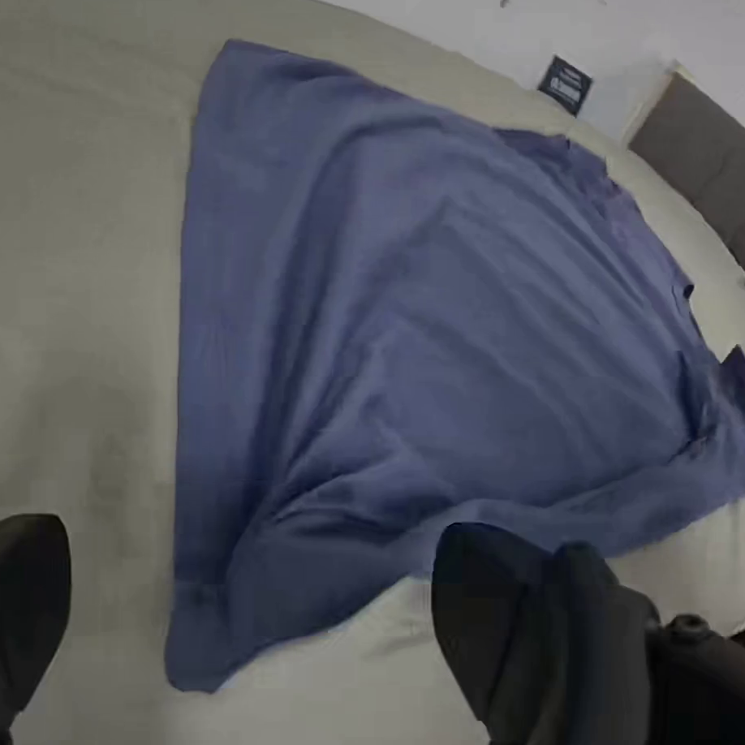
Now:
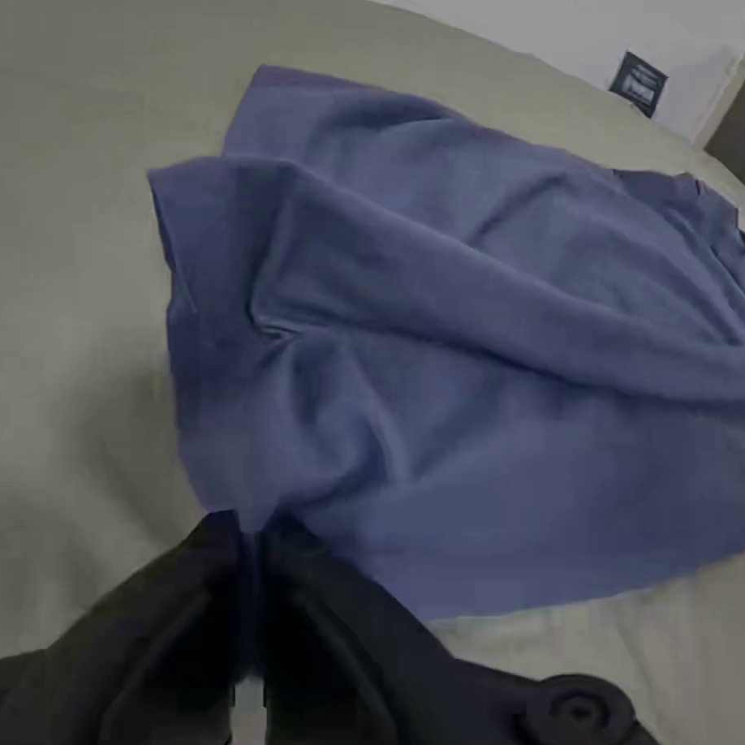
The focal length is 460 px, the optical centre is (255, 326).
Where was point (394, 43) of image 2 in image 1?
[333, 34]
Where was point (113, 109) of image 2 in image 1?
[131, 57]
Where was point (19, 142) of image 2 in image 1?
[73, 68]
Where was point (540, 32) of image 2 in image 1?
[472, 34]
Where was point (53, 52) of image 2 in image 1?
[81, 19]
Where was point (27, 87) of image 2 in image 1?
[68, 38]
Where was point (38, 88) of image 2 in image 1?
[77, 40]
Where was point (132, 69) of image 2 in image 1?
[140, 35]
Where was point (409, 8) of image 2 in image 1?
[356, 9]
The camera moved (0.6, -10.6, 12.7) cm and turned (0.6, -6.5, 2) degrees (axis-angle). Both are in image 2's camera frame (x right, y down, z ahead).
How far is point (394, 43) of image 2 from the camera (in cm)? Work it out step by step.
Match in image 1: (333, 34)
Lens distortion: too large to triangulate
Depth by eye ~ 47.3 cm
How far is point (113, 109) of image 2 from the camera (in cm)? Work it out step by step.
Match in image 1: (131, 57)
Lens distortion: too large to triangulate
Depth by eye ~ 24.3 cm
